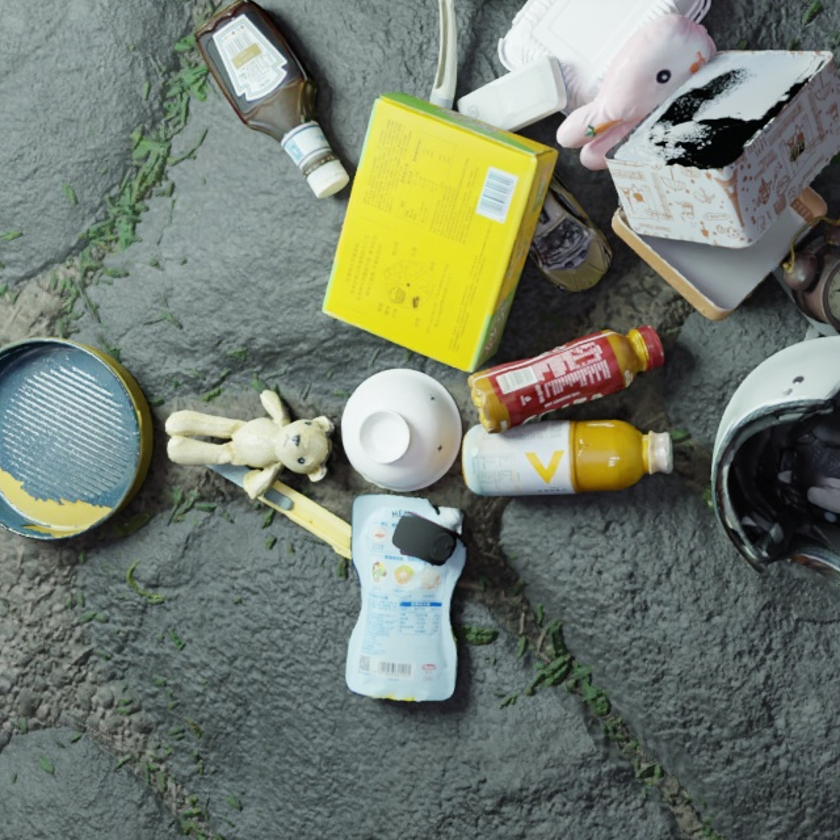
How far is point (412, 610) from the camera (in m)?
1.124
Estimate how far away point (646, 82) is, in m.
1.036
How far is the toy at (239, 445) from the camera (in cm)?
114.4
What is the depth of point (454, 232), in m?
1.048
